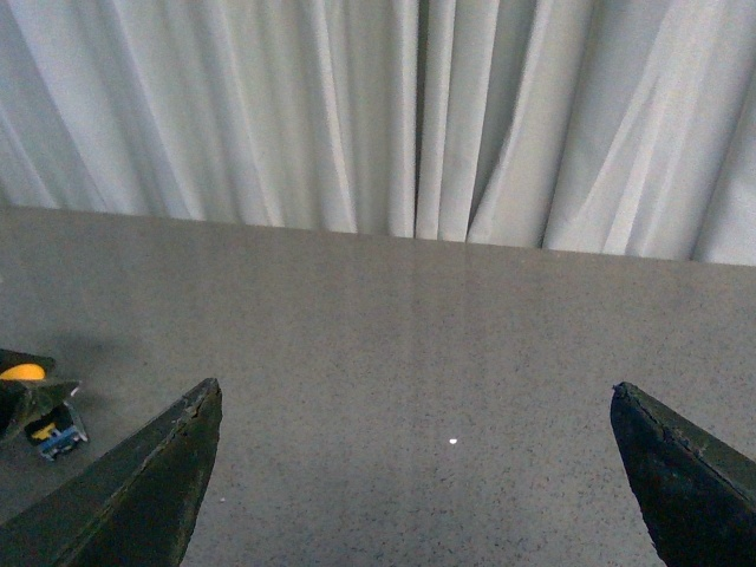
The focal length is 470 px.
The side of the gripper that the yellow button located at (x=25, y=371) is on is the left.
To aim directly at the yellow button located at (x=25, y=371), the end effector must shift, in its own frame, down.
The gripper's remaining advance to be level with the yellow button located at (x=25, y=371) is 19.4 cm.
